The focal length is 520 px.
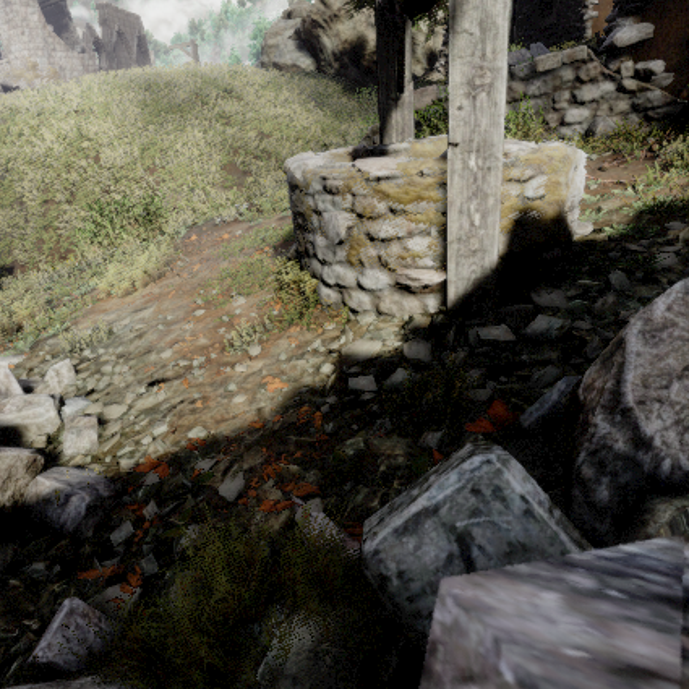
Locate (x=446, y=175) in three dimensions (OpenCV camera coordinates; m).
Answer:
(0.53, -0.91, 2.90)

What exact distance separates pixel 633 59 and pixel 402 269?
3.83m

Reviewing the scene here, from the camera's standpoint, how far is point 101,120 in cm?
931

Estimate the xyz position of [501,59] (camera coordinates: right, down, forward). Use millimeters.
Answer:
(747, -1392, 2653)

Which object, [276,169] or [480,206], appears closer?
[480,206]

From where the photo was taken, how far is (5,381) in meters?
3.40

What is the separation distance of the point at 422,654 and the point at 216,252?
195 inches

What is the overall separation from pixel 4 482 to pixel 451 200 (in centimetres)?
270

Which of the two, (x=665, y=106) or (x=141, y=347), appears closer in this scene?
(x=141, y=347)

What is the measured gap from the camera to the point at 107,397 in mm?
3347

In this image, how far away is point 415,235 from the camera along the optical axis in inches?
121

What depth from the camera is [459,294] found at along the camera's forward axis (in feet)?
10.2

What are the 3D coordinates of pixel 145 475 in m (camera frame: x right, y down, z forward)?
(-1.01, 0.66, 2.50)

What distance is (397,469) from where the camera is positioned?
7.16 feet

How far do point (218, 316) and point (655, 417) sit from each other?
3169 mm

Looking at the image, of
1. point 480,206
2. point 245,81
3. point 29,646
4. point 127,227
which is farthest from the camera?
point 245,81

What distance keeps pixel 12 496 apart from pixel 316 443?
5.01 feet

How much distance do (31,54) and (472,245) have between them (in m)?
40.8

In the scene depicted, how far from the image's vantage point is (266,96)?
11.3m

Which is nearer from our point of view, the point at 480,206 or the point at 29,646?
the point at 29,646

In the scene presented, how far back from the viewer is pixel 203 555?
1.81 meters

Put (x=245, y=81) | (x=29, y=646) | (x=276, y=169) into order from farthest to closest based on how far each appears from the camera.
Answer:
(x=245, y=81), (x=276, y=169), (x=29, y=646)

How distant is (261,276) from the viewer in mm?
4486
